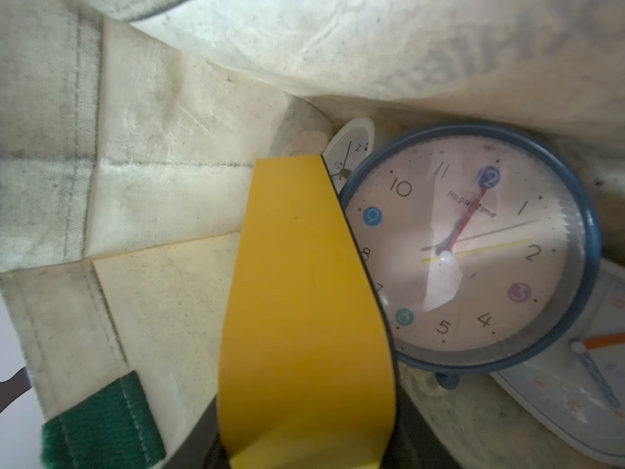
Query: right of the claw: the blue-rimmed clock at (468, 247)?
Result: yes
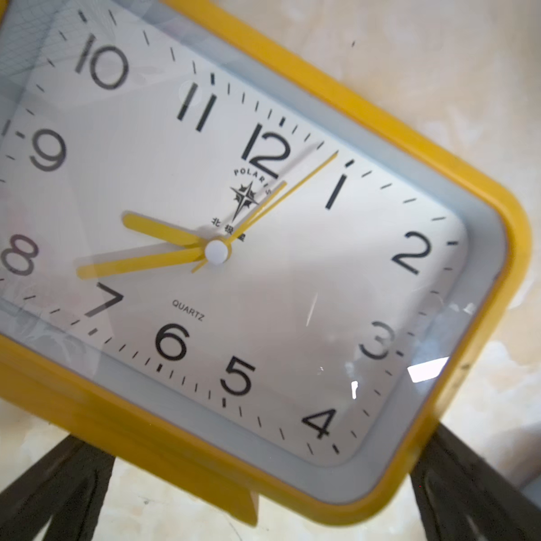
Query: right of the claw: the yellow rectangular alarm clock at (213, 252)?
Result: no
